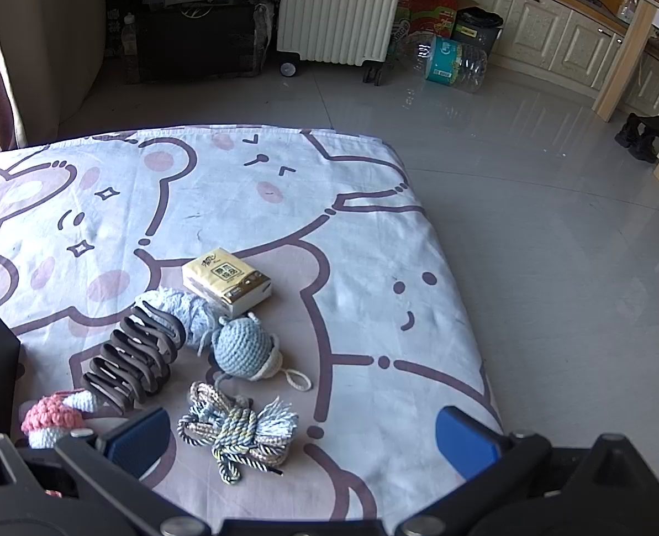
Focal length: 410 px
[INFO] Euclidean the spot at pixel column 252, row 8–the spot at pixel column 290, row 95 (centimetres): 29
[INFO] Euclidean the spot at pixel column 7, row 384–the spot at pixel column 402, row 46 (centimetres): 152
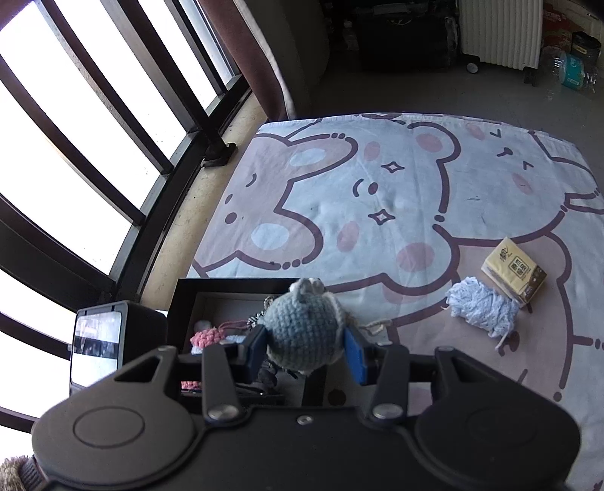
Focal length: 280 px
[INFO] Euclidean the spot at pixel column 227, row 325–the spot at pixel column 422, row 330 (centimetres): 24
[INFO] Euclidean the spot at pixel column 387, row 257–the spot at pixel column 99, row 112 (centimetres): 53
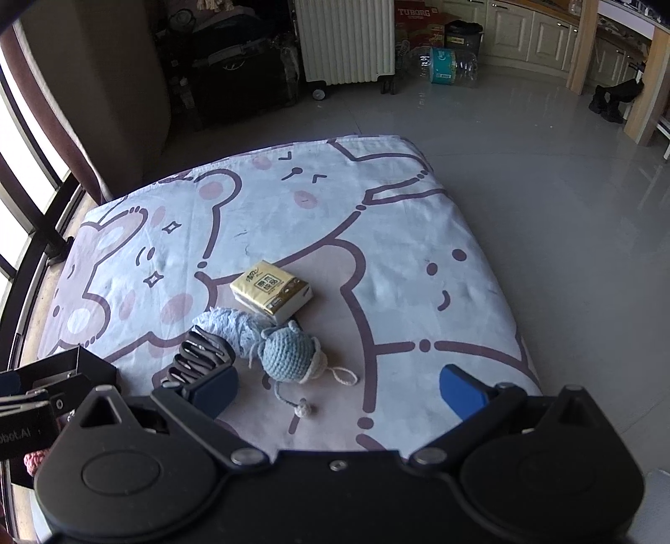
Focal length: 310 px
[INFO] Euclidean the spot at pixel column 234, row 267–the spot at pixel column 387, row 508 (centimetres): 37
[INFO] Euclidean the spot at pixel column 153, row 362–the spot at pixel column 413, row 38 (centimetres): 153
